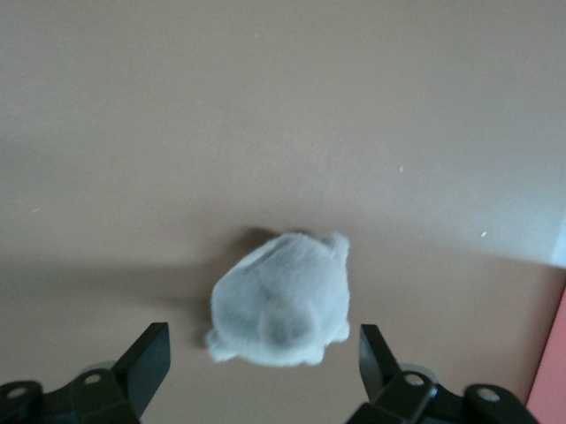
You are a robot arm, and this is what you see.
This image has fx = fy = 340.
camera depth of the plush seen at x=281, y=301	19.2 centimeters
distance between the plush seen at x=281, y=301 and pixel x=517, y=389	39.7 centimeters
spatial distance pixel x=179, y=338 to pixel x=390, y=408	18.0 centimeters
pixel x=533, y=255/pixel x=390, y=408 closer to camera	pixel x=390, y=408
